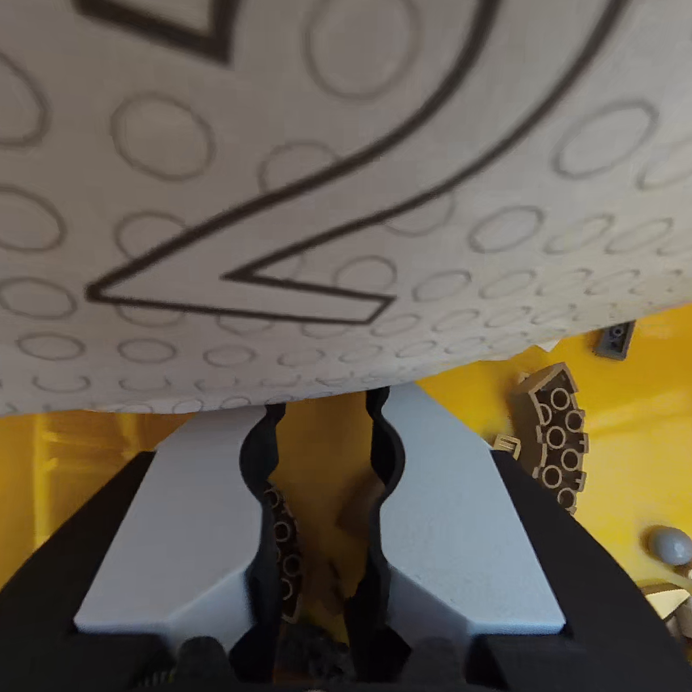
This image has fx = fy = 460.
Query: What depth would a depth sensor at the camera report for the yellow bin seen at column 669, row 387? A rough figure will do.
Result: 5 inches
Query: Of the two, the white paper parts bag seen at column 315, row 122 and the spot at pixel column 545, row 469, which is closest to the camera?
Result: the white paper parts bag seen at column 315, row 122
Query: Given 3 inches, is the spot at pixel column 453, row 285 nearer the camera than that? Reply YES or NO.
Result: YES
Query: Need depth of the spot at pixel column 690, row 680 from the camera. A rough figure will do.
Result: 2 inches
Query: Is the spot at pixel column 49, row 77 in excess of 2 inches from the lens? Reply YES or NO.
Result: NO
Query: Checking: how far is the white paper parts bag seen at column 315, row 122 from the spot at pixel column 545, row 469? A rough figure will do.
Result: 5 inches
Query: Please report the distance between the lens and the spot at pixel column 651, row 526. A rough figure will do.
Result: 5 inches
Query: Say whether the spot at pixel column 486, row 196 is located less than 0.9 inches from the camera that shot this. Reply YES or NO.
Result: NO
